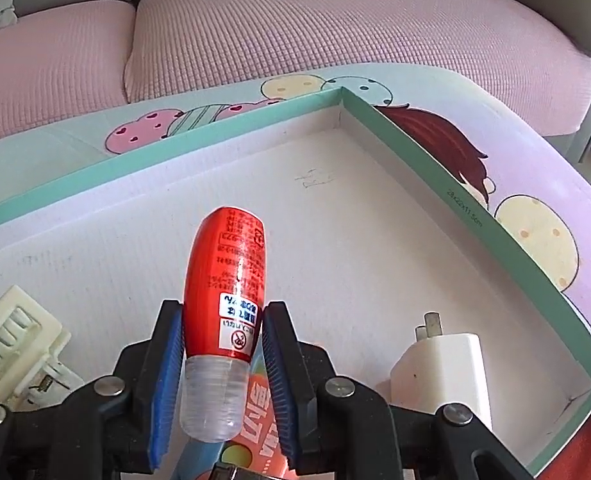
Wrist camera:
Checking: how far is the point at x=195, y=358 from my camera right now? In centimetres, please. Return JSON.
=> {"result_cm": 10.8}
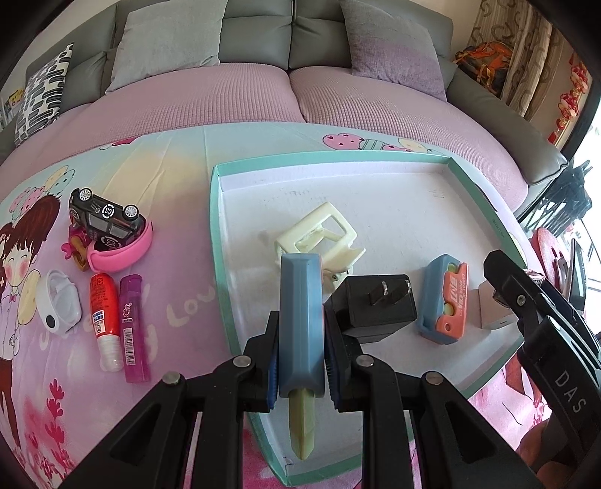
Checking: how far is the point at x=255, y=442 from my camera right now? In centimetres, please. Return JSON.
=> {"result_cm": 10.6}
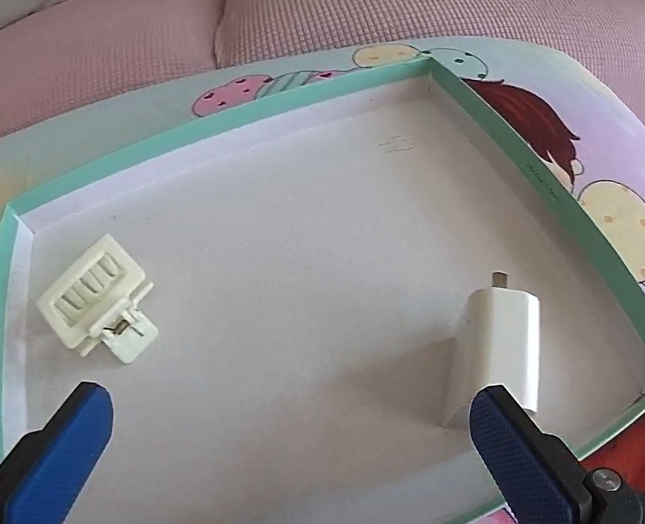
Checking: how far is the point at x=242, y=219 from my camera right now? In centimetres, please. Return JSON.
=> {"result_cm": 22.3}
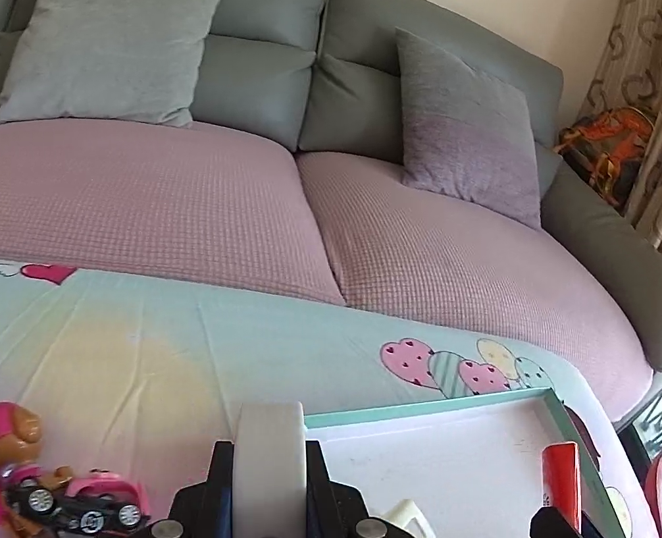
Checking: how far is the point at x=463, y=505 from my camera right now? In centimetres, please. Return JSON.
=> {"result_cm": 23.8}
